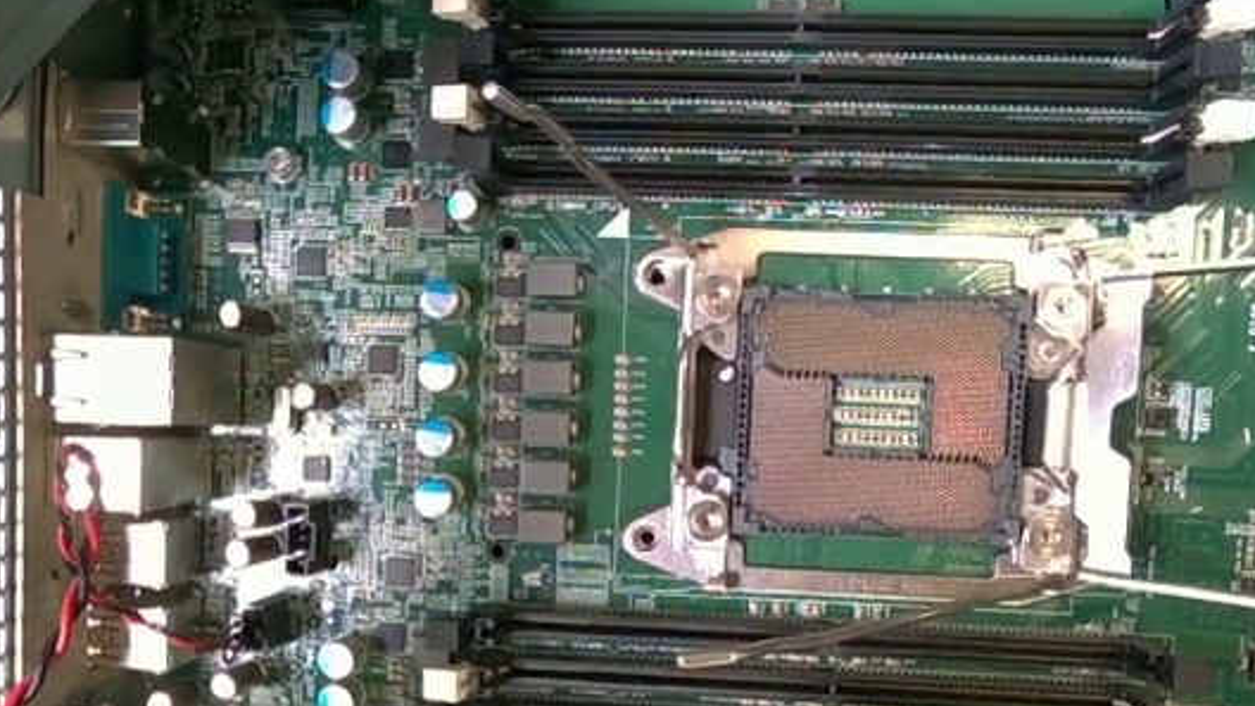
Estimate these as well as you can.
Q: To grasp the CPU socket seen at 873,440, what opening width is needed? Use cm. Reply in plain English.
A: To grasp the CPU socket seen at 873,440, the gripper must open about 8.6 cm.
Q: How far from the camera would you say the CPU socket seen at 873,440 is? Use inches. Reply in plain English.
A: From the viewpoint of this photo, the CPU socket seen at 873,440 is 7.7 in away.
